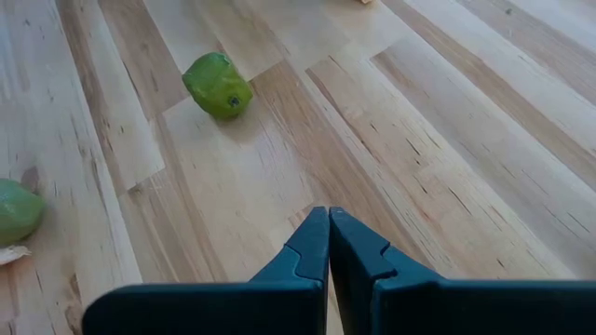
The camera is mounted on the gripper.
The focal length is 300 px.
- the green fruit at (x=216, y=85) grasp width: 4 cm.
